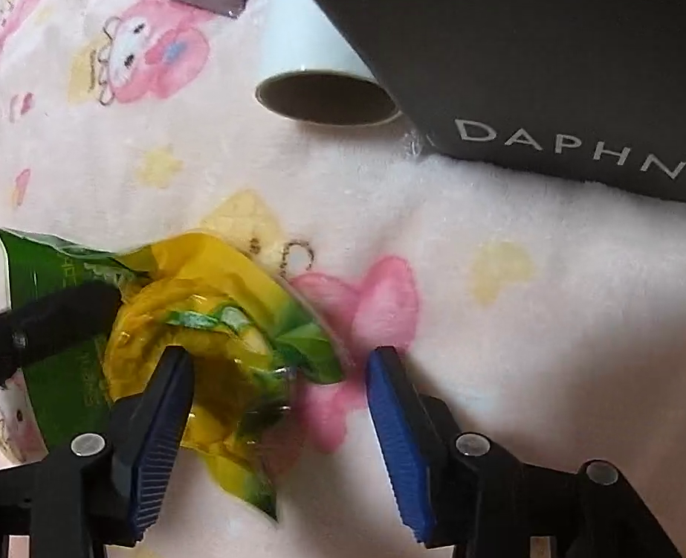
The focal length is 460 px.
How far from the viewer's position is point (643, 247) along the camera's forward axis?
0.098 meters

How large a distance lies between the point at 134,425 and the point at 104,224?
0.380 ft

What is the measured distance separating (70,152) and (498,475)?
0.703ft

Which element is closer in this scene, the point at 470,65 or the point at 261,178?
the point at 470,65

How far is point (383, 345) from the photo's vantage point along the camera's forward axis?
4.79 inches

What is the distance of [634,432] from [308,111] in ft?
0.421

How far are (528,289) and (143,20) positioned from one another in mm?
202

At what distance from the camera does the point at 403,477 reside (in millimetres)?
84

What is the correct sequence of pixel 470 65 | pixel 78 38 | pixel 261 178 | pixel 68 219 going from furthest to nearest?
pixel 78 38 → pixel 68 219 → pixel 261 178 → pixel 470 65

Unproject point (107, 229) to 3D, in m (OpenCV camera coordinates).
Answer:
(-0.095, -0.019, 0.166)

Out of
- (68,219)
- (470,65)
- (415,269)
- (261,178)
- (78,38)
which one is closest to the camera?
(470,65)

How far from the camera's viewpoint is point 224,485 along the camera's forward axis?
0.426 feet

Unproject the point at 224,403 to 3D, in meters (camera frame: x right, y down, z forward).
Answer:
(-0.033, 0.036, 0.126)

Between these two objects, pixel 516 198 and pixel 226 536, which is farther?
pixel 226 536

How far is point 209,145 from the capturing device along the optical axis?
0.152 meters

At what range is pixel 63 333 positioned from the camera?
119 mm

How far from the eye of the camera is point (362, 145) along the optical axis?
5.22 inches

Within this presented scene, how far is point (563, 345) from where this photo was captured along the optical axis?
103 mm

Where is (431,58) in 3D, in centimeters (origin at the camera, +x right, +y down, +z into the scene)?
(1.7, -3.9, 7.5)

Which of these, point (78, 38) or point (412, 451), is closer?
point (412, 451)

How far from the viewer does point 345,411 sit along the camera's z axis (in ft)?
0.406

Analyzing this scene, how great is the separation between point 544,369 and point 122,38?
8.79 inches

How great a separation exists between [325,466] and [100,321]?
0.270 ft
